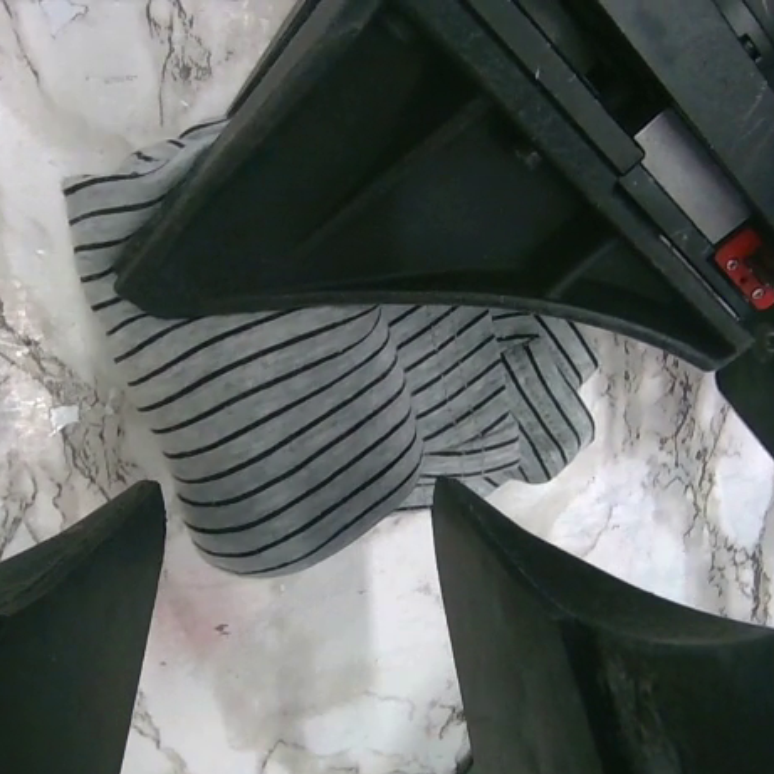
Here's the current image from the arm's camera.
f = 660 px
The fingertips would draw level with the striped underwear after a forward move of 9 mm.
